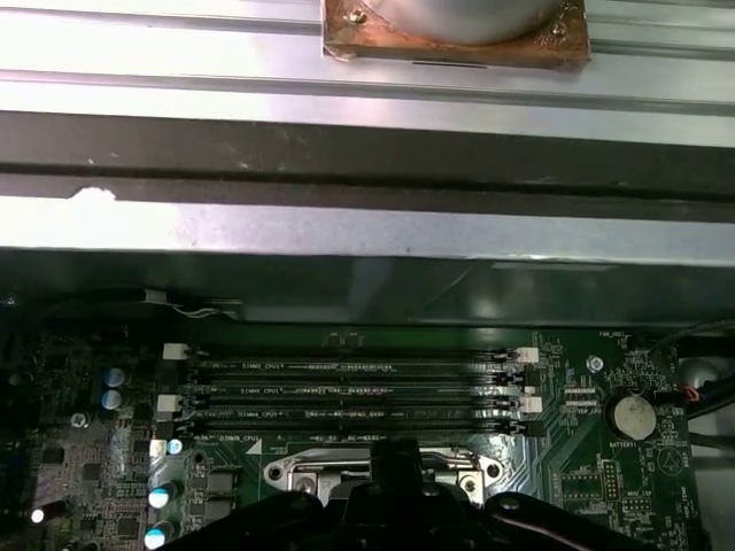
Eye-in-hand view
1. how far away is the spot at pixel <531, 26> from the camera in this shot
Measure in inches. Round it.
10
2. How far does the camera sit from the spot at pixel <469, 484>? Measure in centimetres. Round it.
19
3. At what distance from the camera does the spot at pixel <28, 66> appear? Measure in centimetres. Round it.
24
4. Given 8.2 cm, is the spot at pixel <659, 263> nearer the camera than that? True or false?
True.
